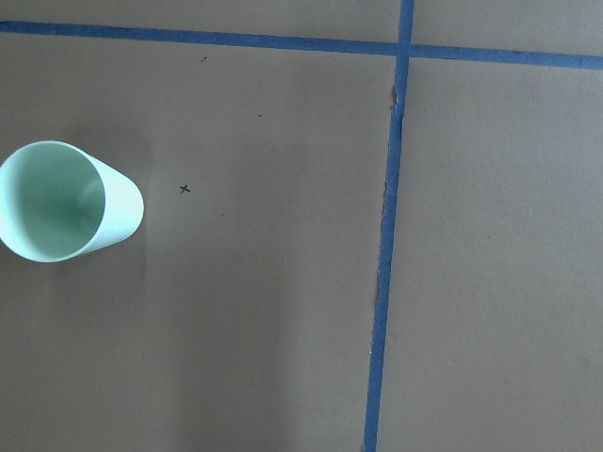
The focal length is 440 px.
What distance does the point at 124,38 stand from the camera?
35.4cm

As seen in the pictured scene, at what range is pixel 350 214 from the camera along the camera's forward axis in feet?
1.128

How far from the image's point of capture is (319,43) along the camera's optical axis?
0.346 metres

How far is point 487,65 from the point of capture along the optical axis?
0.340 metres

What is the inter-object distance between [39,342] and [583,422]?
17.14 inches

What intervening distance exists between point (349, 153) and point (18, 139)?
27.1cm

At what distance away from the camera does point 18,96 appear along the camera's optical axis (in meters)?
0.358

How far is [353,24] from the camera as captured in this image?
0.346 m

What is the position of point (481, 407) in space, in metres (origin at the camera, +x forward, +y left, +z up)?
(0.337, -0.139, -0.142)

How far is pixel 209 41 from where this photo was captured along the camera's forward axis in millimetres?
350

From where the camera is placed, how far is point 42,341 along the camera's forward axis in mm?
354

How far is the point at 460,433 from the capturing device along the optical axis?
33.8 centimetres

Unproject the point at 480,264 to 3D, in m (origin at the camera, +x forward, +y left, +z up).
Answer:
(0.339, -0.139, -0.031)

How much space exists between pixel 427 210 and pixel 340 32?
15.7cm

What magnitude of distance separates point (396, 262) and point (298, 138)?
0.409 feet

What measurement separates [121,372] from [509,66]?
392mm

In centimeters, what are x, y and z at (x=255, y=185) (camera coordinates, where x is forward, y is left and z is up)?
(34.8, 3.7, 3.1)

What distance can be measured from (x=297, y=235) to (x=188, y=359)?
131 mm
